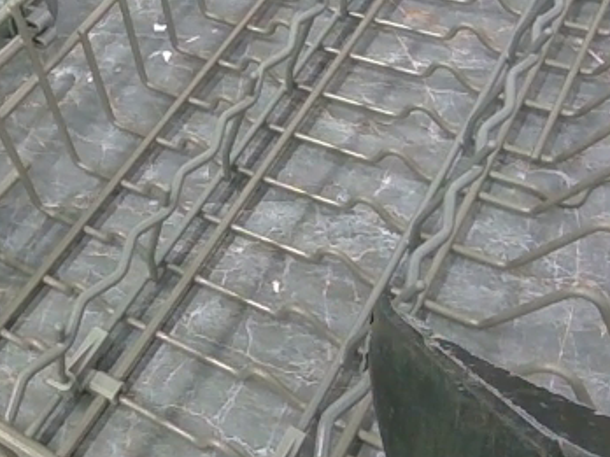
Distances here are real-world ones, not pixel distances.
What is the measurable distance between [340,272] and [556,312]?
79mm

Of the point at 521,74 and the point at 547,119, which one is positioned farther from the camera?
the point at 521,74

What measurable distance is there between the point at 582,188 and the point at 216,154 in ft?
0.505

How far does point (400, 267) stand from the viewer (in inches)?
12.14

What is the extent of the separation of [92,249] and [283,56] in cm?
13.9

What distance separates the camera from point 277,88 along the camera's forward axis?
0.372 metres

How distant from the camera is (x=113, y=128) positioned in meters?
0.363

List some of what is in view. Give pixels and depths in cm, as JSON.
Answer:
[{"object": "dish rack", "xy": [425, 77], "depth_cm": 37.3}]

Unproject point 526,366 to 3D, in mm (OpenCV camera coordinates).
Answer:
(76, 48, 280)

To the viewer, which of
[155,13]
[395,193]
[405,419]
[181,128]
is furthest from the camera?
[155,13]

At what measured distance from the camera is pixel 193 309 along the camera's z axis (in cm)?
29.9

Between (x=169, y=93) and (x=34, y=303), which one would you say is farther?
(x=169, y=93)

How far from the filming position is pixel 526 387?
4.27 inches

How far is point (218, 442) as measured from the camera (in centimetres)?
26.2

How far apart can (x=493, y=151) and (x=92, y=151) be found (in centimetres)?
18.2

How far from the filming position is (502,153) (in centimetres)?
34.3

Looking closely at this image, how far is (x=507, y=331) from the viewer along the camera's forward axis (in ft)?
0.949

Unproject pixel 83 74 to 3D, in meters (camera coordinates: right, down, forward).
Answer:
(-0.118, -0.082, 0.390)
